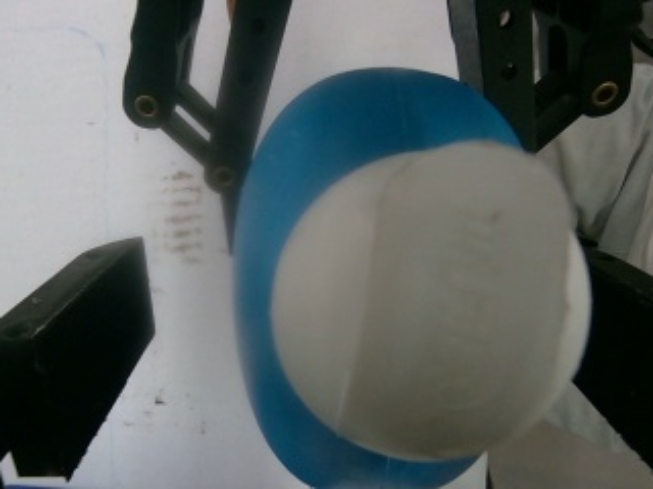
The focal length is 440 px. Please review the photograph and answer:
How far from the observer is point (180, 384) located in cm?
34.4

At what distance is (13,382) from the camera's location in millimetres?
71

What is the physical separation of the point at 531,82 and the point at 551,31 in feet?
0.038

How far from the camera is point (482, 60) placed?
80mm

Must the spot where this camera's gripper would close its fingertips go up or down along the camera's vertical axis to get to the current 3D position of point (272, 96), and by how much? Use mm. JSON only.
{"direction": "up", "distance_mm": 121}

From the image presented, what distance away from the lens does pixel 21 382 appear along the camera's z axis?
72 millimetres

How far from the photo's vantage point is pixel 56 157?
338mm

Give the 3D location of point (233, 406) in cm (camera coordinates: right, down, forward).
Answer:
(-7.4, 12.8, 34.5)

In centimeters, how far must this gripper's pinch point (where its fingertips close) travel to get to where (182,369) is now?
27.3

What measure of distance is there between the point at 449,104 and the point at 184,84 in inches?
1.91

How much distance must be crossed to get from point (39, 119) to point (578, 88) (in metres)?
0.380

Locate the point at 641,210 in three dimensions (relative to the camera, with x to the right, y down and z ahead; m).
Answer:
(0.305, -0.033, 0.449)

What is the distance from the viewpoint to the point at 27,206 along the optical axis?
34.0 centimetres

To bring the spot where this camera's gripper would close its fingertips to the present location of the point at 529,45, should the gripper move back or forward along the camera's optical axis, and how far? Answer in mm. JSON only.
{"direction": "back", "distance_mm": 34}

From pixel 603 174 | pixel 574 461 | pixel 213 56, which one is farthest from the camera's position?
pixel 574 461

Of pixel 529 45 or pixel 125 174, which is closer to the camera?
pixel 529 45

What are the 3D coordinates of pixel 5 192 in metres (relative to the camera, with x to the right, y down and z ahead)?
(-0.260, -0.042, 0.339)

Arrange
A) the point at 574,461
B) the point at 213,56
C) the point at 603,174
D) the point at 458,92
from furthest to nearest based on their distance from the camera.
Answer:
the point at 574,461 > the point at 603,174 > the point at 213,56 > the point at 458,92

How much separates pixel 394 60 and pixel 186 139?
286 mm

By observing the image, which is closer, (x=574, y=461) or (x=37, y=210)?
(x=37, y=210)

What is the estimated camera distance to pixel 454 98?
0.071 meters

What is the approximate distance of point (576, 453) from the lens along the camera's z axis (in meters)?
1.015

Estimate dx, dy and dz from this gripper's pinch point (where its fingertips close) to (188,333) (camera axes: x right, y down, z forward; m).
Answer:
(-0.111, 0.062, 0.229)

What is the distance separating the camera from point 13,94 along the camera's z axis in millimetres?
336

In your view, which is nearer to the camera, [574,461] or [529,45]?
[529,45]

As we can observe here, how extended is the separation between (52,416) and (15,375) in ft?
0.034
